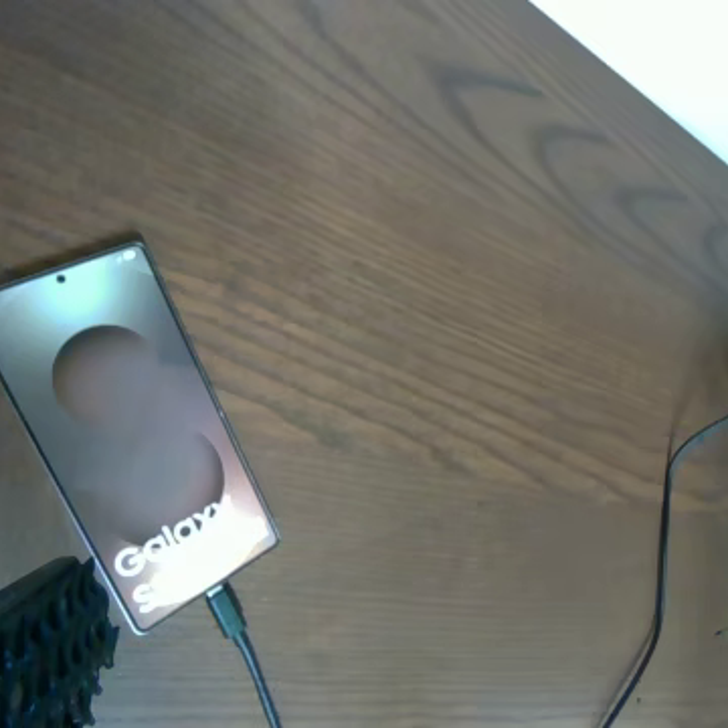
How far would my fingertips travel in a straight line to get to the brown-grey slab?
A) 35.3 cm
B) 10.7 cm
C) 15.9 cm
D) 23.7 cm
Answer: D
